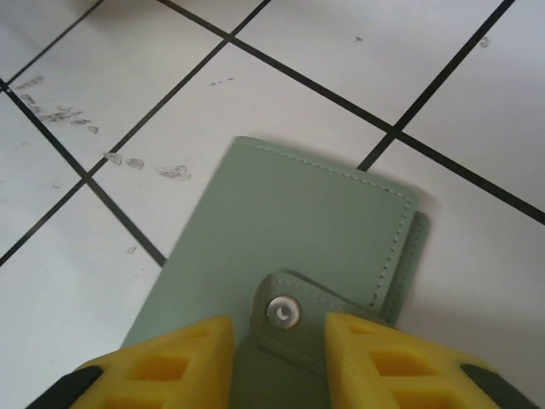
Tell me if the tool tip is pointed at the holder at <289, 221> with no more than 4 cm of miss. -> Yep.
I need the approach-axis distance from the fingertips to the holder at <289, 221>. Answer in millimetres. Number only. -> 31
